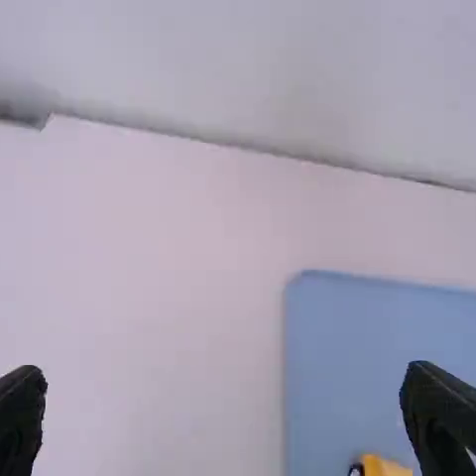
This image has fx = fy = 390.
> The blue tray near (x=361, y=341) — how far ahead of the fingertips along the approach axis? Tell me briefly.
Roughly 26.4 cm.
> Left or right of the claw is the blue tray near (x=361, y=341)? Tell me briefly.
right
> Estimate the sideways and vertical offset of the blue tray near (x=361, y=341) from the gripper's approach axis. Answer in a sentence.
Move the gripper 14.9 cm to the right and 20.9 cm down.
